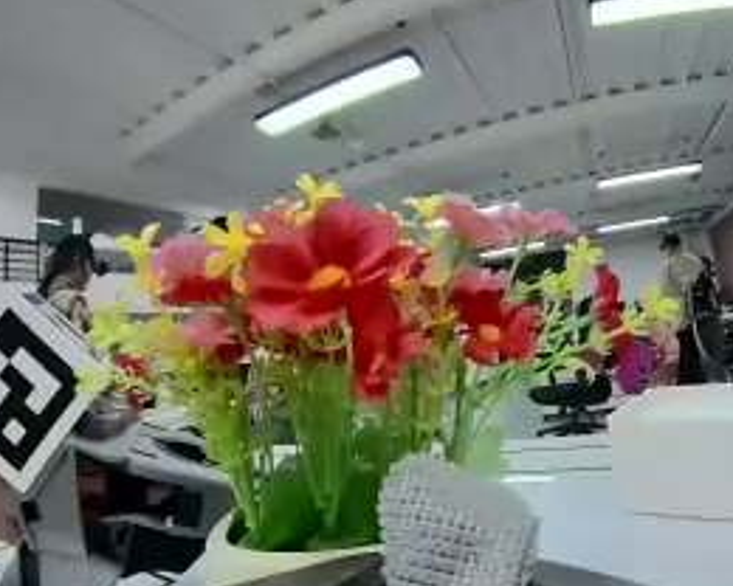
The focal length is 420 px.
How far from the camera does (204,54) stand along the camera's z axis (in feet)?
8.759

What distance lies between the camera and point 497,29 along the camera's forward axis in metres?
2.624

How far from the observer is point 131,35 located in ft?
7.685

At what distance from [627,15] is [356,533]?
2752 mm

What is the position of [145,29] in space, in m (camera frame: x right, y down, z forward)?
(-1.369, -1.599, 2.325)

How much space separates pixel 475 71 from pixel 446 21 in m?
0.663

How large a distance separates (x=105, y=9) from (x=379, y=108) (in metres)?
2.194

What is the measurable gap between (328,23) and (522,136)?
2.271 m

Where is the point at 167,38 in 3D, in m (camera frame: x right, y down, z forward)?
(-1.270, -1.595, 2.441)

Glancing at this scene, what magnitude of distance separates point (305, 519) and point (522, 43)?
342.2cm

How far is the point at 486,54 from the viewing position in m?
2.911

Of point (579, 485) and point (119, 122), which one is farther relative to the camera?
point (119, 122)

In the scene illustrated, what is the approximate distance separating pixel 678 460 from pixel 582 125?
4247 millimetres

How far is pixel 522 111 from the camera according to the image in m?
3.726

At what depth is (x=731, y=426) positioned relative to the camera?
19.3cm

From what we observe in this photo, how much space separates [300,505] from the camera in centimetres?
14.0

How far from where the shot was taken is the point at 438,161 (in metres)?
4.396

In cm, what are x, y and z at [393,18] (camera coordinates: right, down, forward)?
(11.0, -158.6, 227.0)

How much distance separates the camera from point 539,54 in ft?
9.429
